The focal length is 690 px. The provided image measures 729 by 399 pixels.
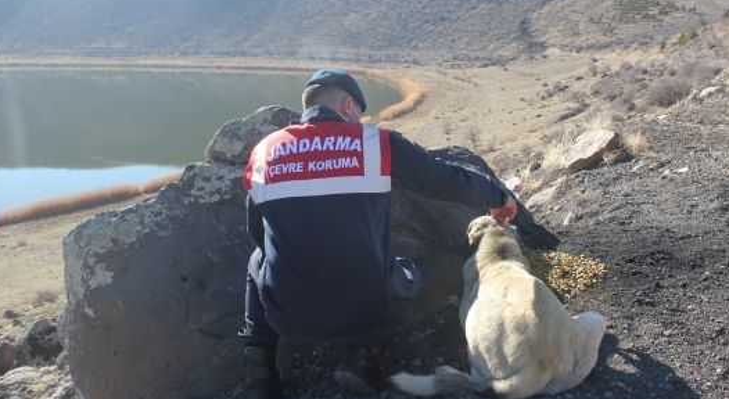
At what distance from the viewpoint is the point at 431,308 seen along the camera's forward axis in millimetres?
4698

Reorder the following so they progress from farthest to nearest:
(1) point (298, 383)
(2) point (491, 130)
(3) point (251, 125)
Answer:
(2) point (491, 130) > (3) point (251, 125) > (1) point (298, 383)

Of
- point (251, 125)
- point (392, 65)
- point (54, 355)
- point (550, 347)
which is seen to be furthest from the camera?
point (392, 65)

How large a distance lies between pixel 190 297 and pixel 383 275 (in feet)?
5.83

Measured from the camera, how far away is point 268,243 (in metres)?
3.74

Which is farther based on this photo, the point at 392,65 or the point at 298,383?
the point at 392,65

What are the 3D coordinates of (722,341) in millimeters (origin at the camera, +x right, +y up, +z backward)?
(2082, -826, -3969)

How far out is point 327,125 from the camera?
366 centimetres

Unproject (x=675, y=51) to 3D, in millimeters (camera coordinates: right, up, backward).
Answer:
(14673, 6961, -32075)

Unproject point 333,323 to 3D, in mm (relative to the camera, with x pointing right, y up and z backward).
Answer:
(-165, -659, -3710)

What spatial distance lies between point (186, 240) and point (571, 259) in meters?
2.89

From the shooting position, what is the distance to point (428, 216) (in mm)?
5635

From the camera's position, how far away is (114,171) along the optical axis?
102 feet

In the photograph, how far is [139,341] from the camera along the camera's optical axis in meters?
4.78

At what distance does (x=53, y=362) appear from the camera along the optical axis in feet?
26.6

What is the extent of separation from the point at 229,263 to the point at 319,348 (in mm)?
1055

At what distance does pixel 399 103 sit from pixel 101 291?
35284mm

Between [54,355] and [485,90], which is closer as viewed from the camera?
[54,355]

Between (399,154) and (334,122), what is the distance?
1.27 feet

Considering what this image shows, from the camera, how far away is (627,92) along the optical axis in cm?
2274

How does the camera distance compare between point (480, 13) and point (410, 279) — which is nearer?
point (410, 279)

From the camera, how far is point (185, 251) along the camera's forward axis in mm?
5083

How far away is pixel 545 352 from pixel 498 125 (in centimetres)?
2525
